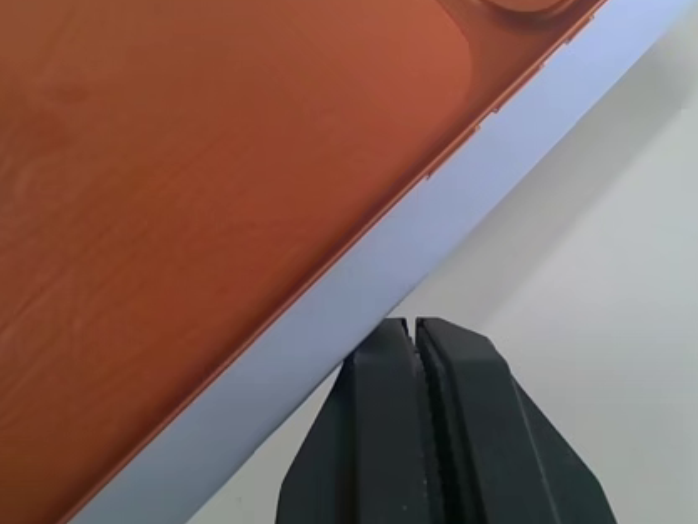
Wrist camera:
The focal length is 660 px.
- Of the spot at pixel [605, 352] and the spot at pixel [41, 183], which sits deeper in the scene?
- It's the spot at pixel [605, 352].
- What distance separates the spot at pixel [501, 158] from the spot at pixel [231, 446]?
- approx 51 millimeters
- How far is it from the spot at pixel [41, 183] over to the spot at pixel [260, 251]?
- Estimated: 30 millimeters.
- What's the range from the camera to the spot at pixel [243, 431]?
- 79 millimeters.
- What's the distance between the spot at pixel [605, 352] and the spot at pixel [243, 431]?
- ~91 millimeters
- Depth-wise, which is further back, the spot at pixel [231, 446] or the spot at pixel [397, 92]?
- It's the spot at pixel [397, 92].
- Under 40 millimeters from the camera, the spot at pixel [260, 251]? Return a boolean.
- False
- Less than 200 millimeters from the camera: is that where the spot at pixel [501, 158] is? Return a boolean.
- True
